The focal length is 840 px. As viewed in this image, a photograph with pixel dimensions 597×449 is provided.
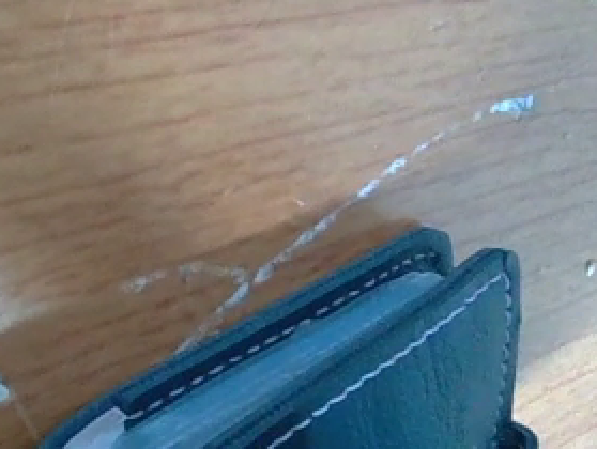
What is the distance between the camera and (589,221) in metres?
0.164

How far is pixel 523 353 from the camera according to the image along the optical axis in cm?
16.2

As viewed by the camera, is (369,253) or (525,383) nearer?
(369,253)

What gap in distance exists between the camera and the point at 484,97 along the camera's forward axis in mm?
131

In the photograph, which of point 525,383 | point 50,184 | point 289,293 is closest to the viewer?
point 50,184

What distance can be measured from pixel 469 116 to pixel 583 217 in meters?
0.043

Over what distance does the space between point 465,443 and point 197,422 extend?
0.148 ft

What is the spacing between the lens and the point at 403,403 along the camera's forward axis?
107 millimetres

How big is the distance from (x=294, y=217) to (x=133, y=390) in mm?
31

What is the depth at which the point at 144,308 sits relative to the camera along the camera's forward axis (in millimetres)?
98

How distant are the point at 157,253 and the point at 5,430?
0.087 feet

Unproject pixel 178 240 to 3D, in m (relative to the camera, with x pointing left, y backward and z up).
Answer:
(0.014, -0.099, -0.002)

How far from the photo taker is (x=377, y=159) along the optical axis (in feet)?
0.389

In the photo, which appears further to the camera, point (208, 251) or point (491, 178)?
point (491, 178)

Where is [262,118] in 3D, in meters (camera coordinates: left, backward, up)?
(0.005, -0.102, 0.013)

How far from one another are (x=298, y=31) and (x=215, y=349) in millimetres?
40

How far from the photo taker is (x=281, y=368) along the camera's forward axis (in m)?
0.101

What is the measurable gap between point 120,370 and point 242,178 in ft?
0.090

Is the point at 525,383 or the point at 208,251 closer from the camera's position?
the point at 208,251

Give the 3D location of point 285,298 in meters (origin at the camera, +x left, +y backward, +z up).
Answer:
(0.002, -0.113, -0.010)

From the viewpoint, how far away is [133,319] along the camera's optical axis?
0.319 ft

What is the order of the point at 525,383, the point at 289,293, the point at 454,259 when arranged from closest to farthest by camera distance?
the point at 289,293, the point at 454,259, the point at 525,383

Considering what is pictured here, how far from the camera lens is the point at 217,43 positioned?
0.308 ft
